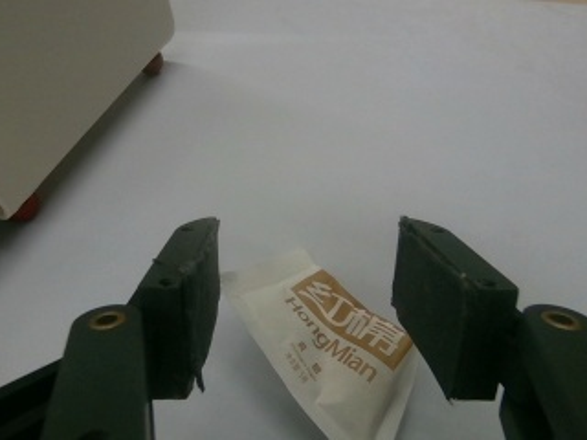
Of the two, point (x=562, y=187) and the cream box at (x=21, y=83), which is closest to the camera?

the cream box at (x=21, y=83)

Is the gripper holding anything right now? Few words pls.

No, jaws are open

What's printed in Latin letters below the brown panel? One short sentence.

It says "HongMian" in brown letters.

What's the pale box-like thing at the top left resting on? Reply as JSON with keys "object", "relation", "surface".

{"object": "pale box-like thing", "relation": "on", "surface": "white surface"}

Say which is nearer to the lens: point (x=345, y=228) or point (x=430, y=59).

point (x=345, y=228)

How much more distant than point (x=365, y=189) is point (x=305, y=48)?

3.1 inches

